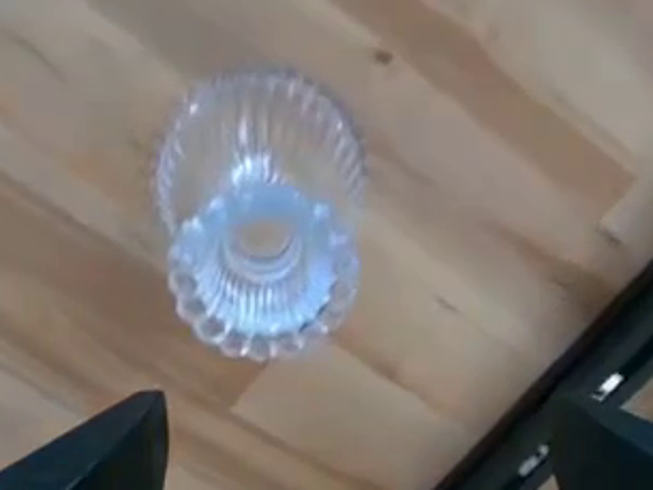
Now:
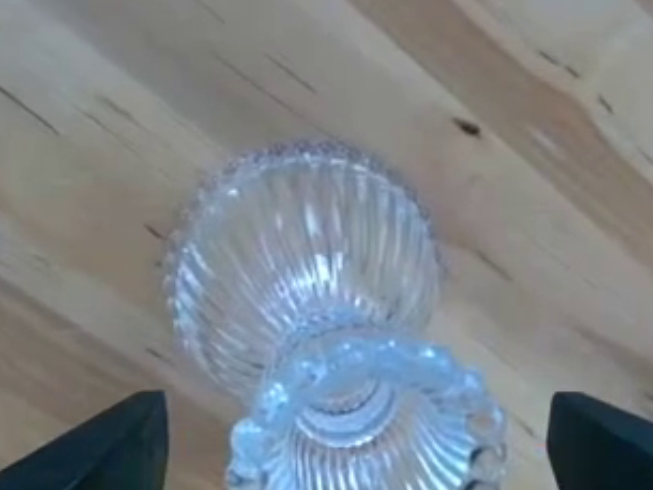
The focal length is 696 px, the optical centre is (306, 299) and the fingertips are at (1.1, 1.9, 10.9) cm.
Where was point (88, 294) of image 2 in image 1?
[88, 197]
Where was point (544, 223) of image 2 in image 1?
[447, 131]
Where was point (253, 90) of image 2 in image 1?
[211, 30]
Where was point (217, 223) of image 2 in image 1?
[184, 133]
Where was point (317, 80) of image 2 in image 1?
[261, 20]
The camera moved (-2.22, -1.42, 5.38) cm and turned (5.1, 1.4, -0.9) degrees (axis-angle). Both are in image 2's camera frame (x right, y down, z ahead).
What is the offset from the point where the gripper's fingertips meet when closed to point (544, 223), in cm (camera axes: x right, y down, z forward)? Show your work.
Same point in image 1: (447, 131)
Lens distortion: small
With the camera's turn undone = (447, 131) rotated by (-5.1, -1.4, 0.9) degrees = (429, 198)
Parallax in x = 429 − 544 = -115 px
Pixels from centre = 429 − 306 = 123 px
Depth = (focal length × move right − pixels from centre × move ahead) ÷ parallax = (696 × (-2.22) − 123 × 5.38) ÷ (-115) = (-1545.12 − 661.74) ÷ (-115) = -2206.86 ÷ (-115) = 19.2 cm
Right of the camera = (x − centre x) × depth ÷ focal length = (544 − 306) × 19.2 ÷ 696 = 6.6 cm
Down from the camera = (y − centre y) × depth ÷ focal length = (223 − 299) × 19.2 ÷ 696 = -2.1 cm
From the fingertips = (right, down, depth) − fingertips = (6.6, -2.1, 19.2) − (1.1, 1.9, 10.9) = (5.5, -4.0, 8.3) cm
Between the fingers? no
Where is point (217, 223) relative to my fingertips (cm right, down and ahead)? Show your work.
Same point in image 1: (184, 133)
Lens distortion: small
With the camera's turn undone = (184, 133) rotated by (-5.1, -1.4, 0.9) degrees = (171, 195)
Parallax in x = 171 − 217 = -46 px
Pixels from centre = 171 − 306 = -135 px
Depth = (focal length × move right − pixels from centre × move ahead) ÷ parallax = (696 × (-2.22) − (-135) × 5.38) ÷ (-46) = (-1545.12 − (-726.3)) ÷ (-46) = -818.82 ÷ (-46) = 17.8 cm
Right of the camera = (x − centre x) × depth ÷ focal length = (217 − 306) × 17.8 ÷ 696 = -2.3 cm
Down from the camera = (y − centre y) × depth ÷ focal length = (223 − 299) × 17.8 ÷ 696 = -1.9 cm
From the fingertips = (right, down, depth) − fingertips = (-2.3, -1.9, 17.8) − (1.1, 1.9, 10.9) = (-3.4, -3.8, 6.9) cm
Between the fingers? no
